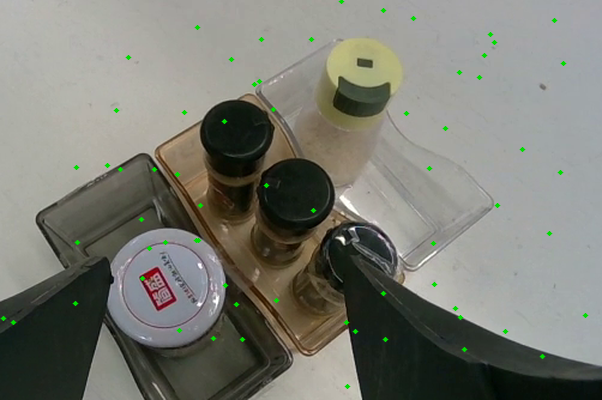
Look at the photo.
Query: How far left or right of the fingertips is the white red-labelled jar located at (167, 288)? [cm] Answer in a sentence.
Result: For the fingers to line up with the white red-labelled jar located at (167, 288), the hand should shift 3.3 centimeters left.
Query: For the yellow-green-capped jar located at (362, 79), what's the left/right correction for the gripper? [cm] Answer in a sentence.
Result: The arm's lateral step to align the jaws with the yellow-green-capped jar located at (362, 79) is 7.4 centimeters right.
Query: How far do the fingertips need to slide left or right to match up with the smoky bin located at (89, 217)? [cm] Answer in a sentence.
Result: The left/right displacement of the smoky bin located at (89, 217) relative to the tool tip is 10.0 centimeters left.
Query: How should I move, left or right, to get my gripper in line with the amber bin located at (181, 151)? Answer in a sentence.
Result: To bring the tool in line with the amber bin located at (181, 151), nudge it left.
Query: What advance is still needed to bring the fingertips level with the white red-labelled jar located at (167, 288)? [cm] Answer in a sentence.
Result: Projected onto the approach axis, the distance from the fingertips to the white red-labelled jar located at (167, 288) comes to 4.2 centimeters.
